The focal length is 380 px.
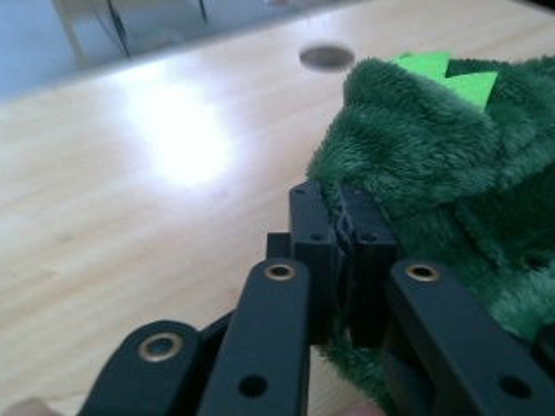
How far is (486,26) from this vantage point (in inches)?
13.98

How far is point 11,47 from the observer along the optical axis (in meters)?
1.474

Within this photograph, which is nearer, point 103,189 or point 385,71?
point 385,71

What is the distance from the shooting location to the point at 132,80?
0.299 metres

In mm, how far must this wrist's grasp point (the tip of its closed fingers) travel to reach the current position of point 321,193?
13

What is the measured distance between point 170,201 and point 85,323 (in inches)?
2.96

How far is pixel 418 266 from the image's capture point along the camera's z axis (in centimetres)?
7.2

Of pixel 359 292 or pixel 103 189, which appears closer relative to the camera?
pixel 359 292

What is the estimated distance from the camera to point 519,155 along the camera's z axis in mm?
120

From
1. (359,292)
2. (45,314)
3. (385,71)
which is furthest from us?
(45,314)

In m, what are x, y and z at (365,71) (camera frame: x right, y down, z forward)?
(0.028, -0.043, 0.118)

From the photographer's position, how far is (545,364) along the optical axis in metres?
0.052

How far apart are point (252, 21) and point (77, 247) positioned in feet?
4.496

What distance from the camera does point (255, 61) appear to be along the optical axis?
0.316 meters

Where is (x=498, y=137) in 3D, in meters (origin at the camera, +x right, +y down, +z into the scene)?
(0.068, -0.022, 0.113)

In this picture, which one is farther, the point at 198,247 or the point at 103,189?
the point at 103,189

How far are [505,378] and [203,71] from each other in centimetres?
30.4

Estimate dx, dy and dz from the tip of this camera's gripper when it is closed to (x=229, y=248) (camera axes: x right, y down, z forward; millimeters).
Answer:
(-37, 13, 80)

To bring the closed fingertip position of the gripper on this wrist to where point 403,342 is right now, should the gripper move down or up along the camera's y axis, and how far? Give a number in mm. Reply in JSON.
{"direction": "down", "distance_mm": 18}

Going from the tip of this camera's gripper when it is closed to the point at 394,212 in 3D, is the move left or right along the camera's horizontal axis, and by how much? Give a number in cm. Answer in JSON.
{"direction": "right", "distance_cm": 2.1}

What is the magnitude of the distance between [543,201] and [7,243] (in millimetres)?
244

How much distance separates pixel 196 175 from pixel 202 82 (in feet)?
0.344

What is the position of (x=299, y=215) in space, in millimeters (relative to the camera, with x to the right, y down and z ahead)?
(5, 2, 89)

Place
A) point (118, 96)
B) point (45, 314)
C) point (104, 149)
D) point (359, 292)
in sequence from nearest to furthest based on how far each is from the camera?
point (359, 292), point (45, 314), point (104, 149), point (118, 96)

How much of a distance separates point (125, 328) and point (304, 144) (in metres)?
0.149

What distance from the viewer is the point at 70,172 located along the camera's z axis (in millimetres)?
232

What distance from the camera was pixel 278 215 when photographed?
20.7cm
